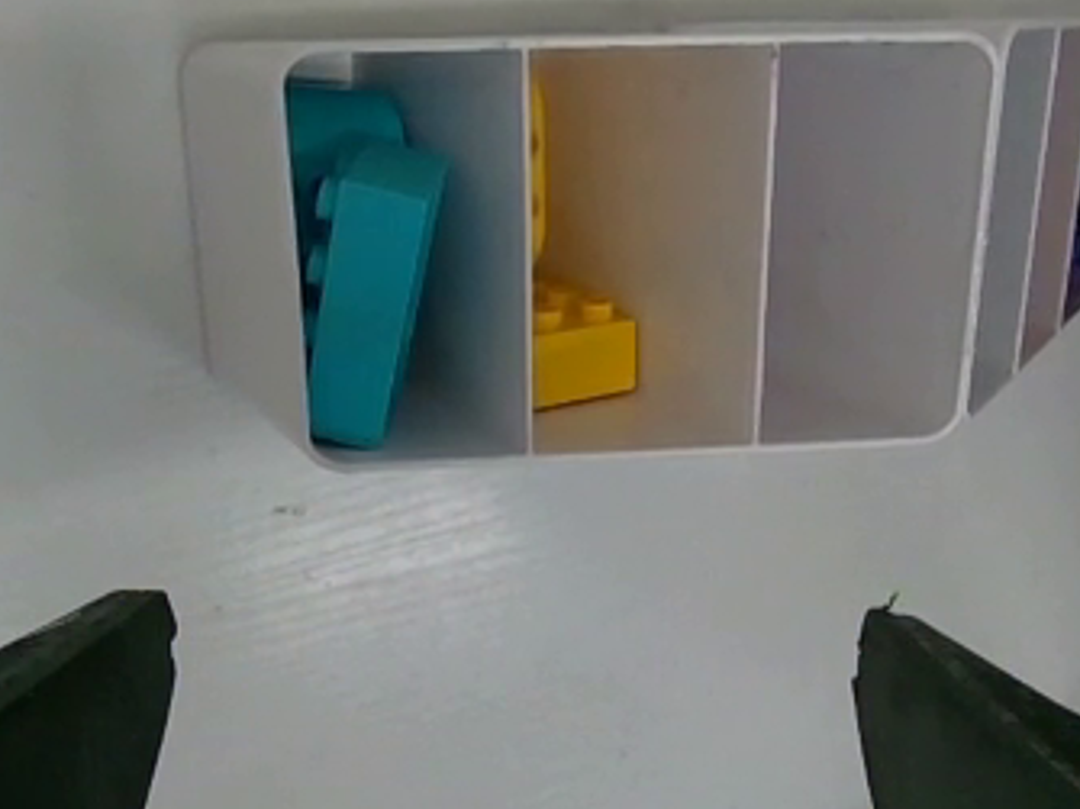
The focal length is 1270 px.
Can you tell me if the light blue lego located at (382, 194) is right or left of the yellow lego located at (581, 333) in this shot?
Left

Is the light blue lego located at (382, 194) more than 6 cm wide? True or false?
False

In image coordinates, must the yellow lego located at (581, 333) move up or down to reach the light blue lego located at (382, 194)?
Up

